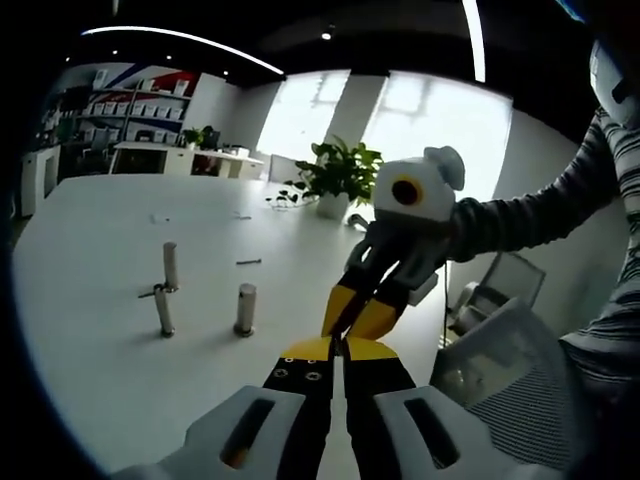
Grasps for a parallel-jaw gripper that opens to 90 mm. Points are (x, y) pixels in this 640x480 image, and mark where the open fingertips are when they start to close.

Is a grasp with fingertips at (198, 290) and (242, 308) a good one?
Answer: No

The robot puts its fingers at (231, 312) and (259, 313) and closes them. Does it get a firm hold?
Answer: Yes

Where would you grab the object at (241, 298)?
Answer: [[223, 299], [269, 319]]

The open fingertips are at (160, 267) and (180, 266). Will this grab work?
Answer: Yes

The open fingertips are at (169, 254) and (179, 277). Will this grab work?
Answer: Yes

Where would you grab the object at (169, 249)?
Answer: [[154, 267], [186, 266]]

